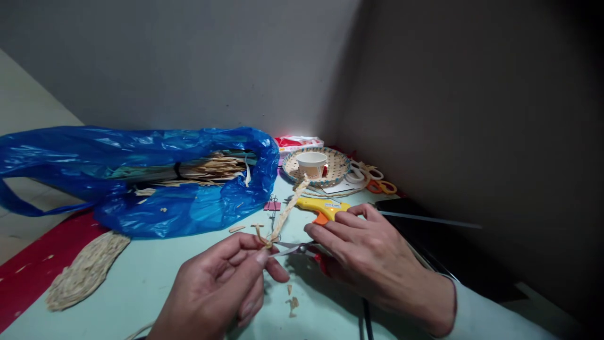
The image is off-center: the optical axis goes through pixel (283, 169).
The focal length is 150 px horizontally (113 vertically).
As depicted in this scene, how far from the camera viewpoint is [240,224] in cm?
26.4

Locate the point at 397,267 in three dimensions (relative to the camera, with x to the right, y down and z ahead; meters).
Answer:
(0.096, 0.110, 0.124)

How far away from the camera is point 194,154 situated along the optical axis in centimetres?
33.7

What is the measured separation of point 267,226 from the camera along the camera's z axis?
26.1cm

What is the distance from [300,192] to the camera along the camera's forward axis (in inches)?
7.61

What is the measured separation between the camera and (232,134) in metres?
0.347

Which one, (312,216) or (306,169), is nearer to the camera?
(312,216)

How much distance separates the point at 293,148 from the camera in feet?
1.545

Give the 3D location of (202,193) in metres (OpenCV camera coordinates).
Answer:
(-0.194, 0.072, 0.348)

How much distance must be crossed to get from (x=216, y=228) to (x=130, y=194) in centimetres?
25.1

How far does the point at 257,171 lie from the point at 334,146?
38.1 cm

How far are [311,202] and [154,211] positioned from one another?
0.300 m

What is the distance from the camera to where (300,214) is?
0.287 metres

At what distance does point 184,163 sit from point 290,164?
27.5 cm

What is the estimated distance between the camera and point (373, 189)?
1.098ft

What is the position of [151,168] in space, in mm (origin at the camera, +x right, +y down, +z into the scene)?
(-320, -6, 354)

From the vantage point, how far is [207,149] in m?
0.347

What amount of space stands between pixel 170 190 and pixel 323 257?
361mm

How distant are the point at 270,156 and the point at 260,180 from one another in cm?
6.9
